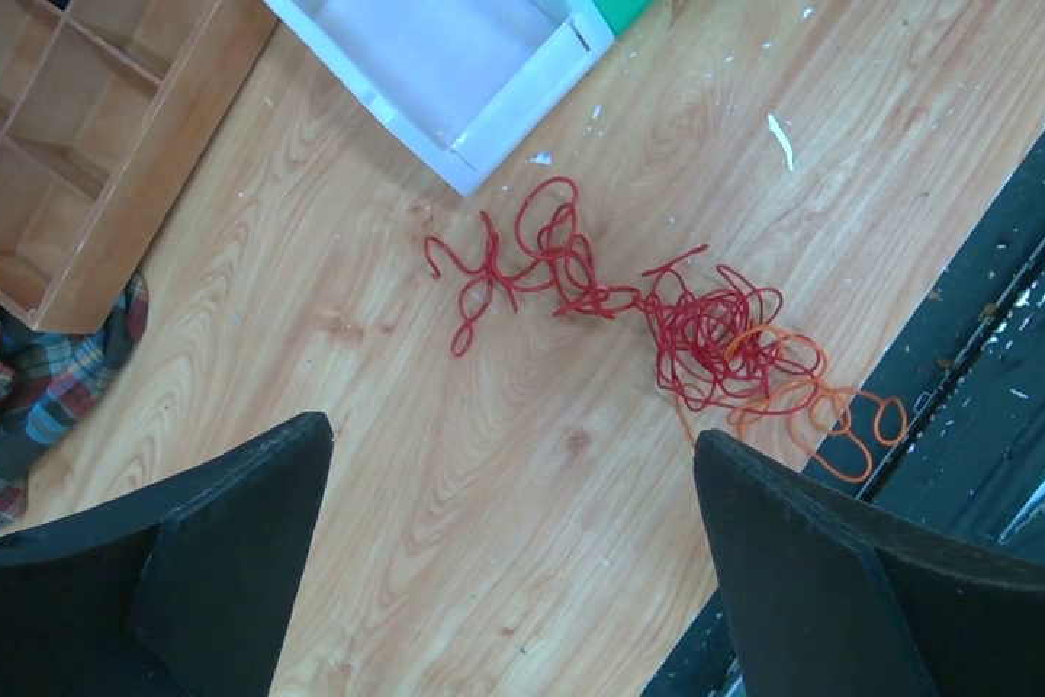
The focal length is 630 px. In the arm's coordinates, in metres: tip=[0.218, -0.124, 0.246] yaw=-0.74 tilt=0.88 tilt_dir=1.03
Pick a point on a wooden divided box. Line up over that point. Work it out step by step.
Wooden divided box: at (60, 98)
Where the gripper would land: (606, 382)
Gap right in the image ≈ -0.354 m
Gap up in the image ≈ 0.176 m
Image right, in the arm's axes = (cos(yaw), sin(yaw)) = (cos(-0.74), sin(-0.74)) = (0.738, -0.674)
Image up, in the arm's axes = (-sin(yaw), cos(yaw)) = (0.674, 0.738)
Move = gap right × image right + gap up × image up = -0.354 × (0.738, -0.674) + 0.176 × (0.674, 0.738) = (-0.143, 0.368) m
Goal = tip + move = (0.218, -0.124) + (-0.143, 0.368) = (0.075, 0.244) m
Length of the move = √((-0.143)² + 0.368²) = 0.395 m
Already lined up (within 0.02 m)? 0.395 ≥ 0.02, so no
